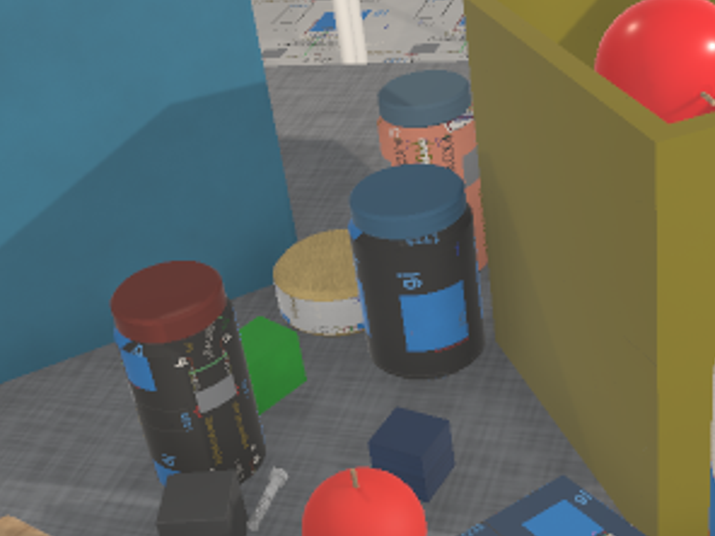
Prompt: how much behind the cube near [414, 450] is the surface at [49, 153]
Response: ~104 mm.

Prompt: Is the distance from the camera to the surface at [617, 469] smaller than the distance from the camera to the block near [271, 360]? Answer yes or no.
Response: Yes.

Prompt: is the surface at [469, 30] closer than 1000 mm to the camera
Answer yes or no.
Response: Yes.

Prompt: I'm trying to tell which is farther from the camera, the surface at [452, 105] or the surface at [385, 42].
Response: The surface at [385, 42].

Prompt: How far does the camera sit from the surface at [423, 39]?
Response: ~2819 mm.

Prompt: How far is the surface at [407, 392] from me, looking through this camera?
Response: ~698 mm.

